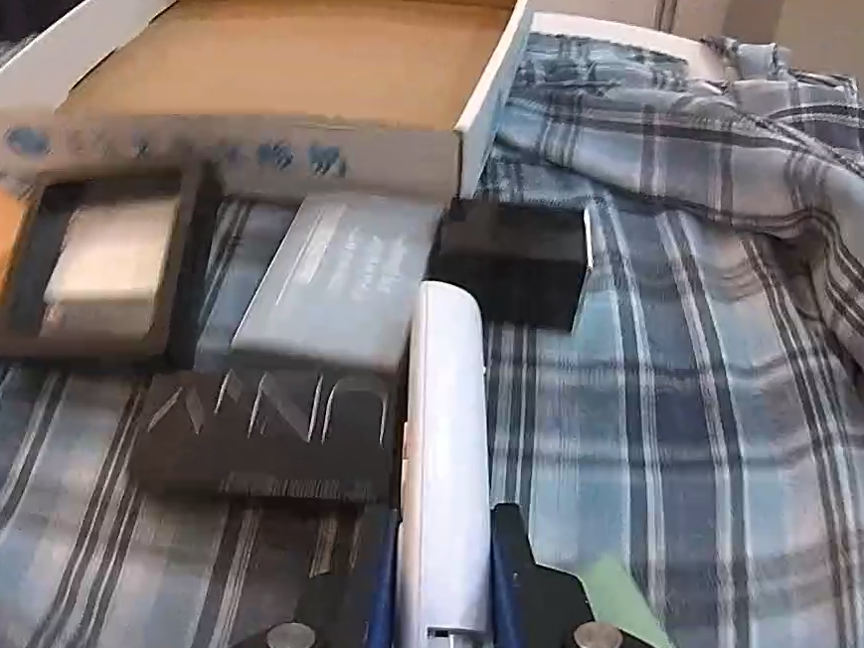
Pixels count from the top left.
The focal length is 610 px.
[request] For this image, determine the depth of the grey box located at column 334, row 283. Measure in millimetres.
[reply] 168 millimetres.
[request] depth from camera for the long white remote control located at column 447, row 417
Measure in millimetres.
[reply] 115 millimetres.
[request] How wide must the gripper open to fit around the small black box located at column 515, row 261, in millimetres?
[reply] 43 millimetres.
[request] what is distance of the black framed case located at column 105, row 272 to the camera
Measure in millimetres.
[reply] 172 millimetres.
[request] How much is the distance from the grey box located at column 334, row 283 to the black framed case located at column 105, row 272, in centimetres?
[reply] 7.6 centimetres.
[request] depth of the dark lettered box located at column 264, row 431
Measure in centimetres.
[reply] 14.3 centimetres.
